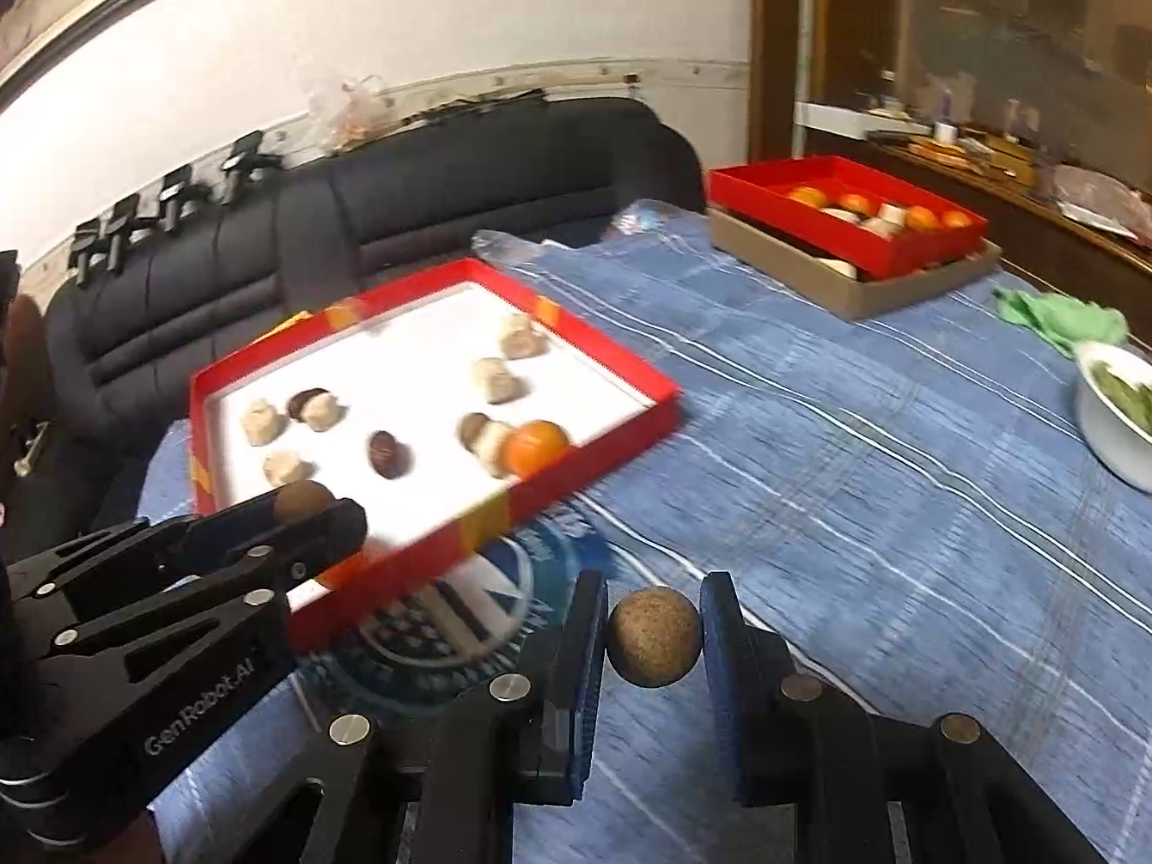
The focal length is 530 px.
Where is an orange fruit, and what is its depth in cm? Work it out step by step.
Location: (539, 443)
Endpoints: (504, 463), (563, 429)
Apparent size = √((563 - 504)² + (463 - 429)²) = 68 px
Actual size ≈ 3.3 cm
Depth = focal length × actual size / apparent size = 530 × 3.3 / 68 = 25.7 cm
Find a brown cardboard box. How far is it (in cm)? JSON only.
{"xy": [855, 300], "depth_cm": 39.2}
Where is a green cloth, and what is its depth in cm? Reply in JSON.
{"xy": [1060, 319], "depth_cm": 39.7}
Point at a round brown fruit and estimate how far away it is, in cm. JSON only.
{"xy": [655, 625], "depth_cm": 10.6}
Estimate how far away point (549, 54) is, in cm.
108.4
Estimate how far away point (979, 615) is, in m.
0.202
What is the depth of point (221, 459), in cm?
26.5
